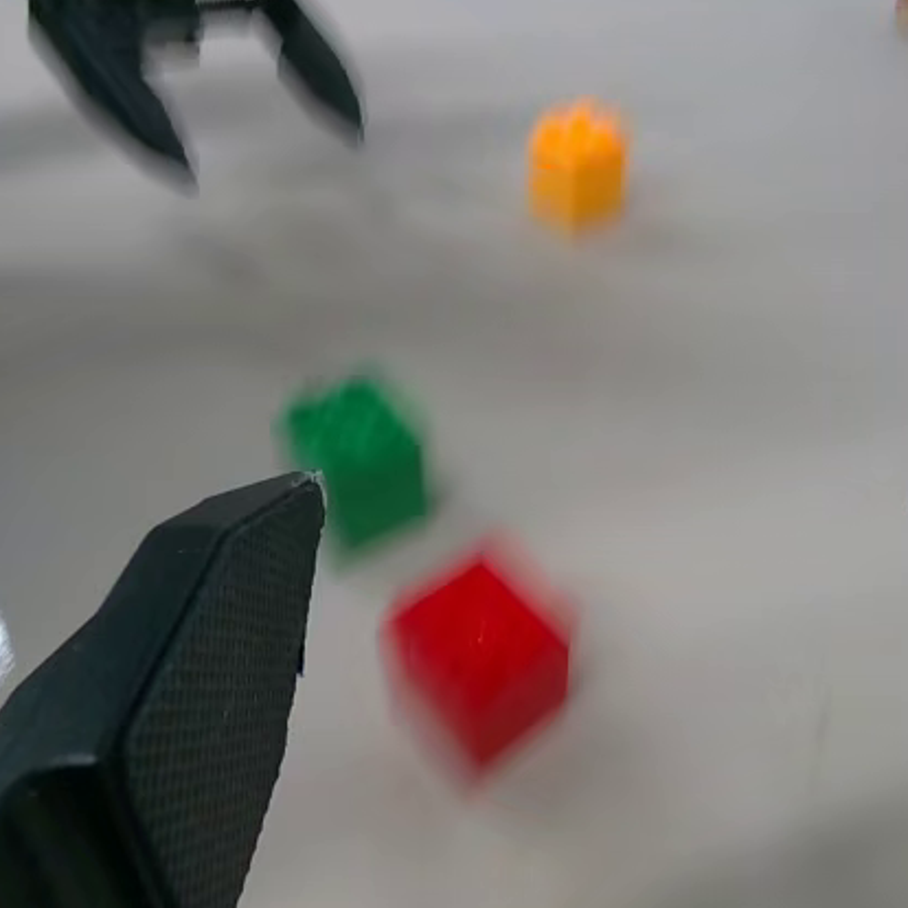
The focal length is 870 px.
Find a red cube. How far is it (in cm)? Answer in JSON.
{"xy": [479, 656], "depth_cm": 17.3}
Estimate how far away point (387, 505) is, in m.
0.229
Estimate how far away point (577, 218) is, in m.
0.360
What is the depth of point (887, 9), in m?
0.614
